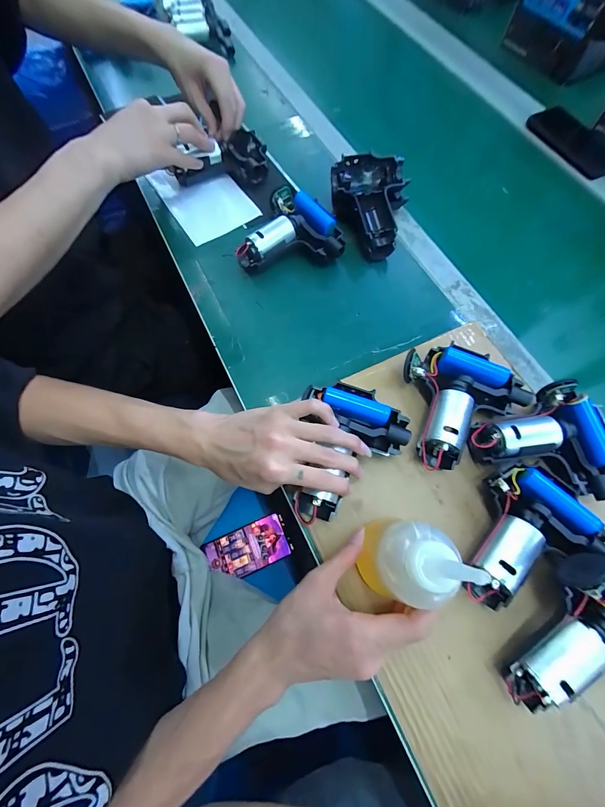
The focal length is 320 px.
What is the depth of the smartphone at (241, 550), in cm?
55.9
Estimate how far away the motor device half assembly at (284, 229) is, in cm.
43.9
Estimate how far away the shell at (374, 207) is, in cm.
45.3
